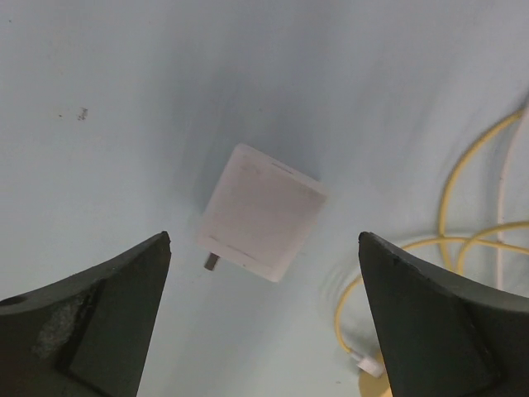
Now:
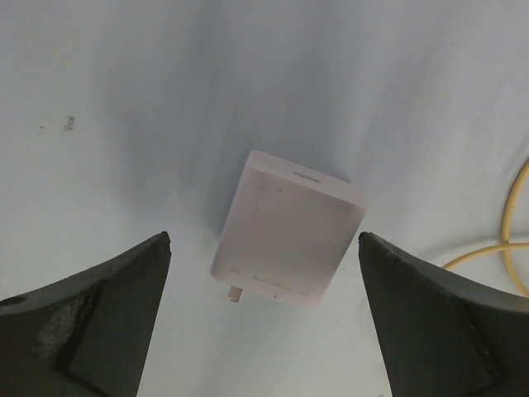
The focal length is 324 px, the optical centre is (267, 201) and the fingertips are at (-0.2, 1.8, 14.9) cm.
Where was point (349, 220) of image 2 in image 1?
[313, 205]
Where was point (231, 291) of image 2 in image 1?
[209, 259]
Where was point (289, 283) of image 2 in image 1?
[258, 254]
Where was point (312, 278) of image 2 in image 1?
[279, 252]
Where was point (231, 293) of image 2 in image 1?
[209, 261]
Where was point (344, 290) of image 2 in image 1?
[305, 268]
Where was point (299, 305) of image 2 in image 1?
[264, 275]
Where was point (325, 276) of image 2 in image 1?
[289, 252]
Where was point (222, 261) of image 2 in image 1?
[203, 228]
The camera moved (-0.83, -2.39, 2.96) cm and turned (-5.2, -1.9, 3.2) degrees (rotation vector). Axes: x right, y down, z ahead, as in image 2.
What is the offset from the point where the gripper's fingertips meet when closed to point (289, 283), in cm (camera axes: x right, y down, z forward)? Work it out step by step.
In image 1: (258, 254)
Lens distortion: small
Corrected for the turn = (258, 254) rotated by (5.2, 1.9, -3.2) degrees = (271, 224)
Shift in y = 224 - 283 = -59 px
Pixels from centre = 224 - 201 = 23 px
Depth = (focal length * move down - pixels from centre * move ahead) / shift = (324 * (-2.39) - 23 * 2.96) / (-59) = (-774.36 - 68.08) / (-59) = -842.44 / (-59) = 14.3 cm
Right of the camera = (x - centre x) * depth / focal length = (289 - 267) * 14.3 / 324 = 1.0 cm
Down from the camera = (y - centre y) * depth / focal length = (283 - 201) * 14.3 / 324 = 3.6 cm
Offset = (right, down, depth) - fingertips = (1.0, 3.6, 14.3) - (-0.2, 1.8, 14.9) = (1.2, 1.8, -0.6) cm
Would closing now pinch that exact spot? yes
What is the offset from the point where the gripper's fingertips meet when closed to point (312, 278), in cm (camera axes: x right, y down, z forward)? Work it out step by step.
In image 1: (279, 252)
Lens distortion: small
Corrected for the turn = (279, 252) rotated by (5.2, 1.9, -3.2) degrees = (292, 221)
Shift in y = 221 - 278 = -57 px
Pixels from centre = 221 - 201 = 20 px
Depth = (focal length * move down - pixels from centre * move ahead) / shift = (324 * (-2.39) - 20 * 2.96) / (-57) = (-774.36 - 59.2) / (-57) = -833.56 / (-57) = 14.6 cm
Right of the camera = (x - centre x) * depth / focal length = (312 - 267) * 14.6 / 324 = 2.0 cm
Down from the camera = (y - centre y) * depth / focal length = (278 - 201) * 14.6 / 324 = 3.5 cm
Offset = (right, down, depth) - fingertips = (2.0, 3.5, 14.6) - (-0.2, 1.8, 14.9) = (2.2, 1.7, -0.3) cm
Would closing now pinch that exact spot? maybe
